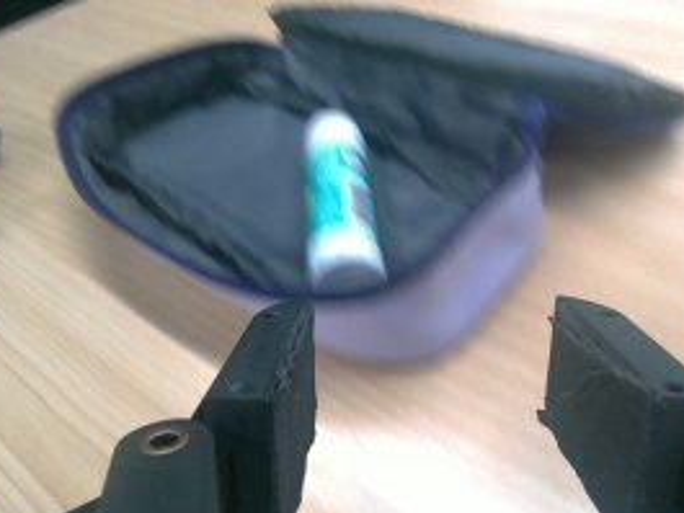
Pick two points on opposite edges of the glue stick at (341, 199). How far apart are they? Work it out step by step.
Physical span ≈ 2.5 cm
Edge pixels: (307, 205), (371, 195)
Span in pixels = √((371 - 307)² + (205 - 195)²) = 65 px
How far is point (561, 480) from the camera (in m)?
0.160
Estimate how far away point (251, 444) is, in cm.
7.1
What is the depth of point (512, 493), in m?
0.159
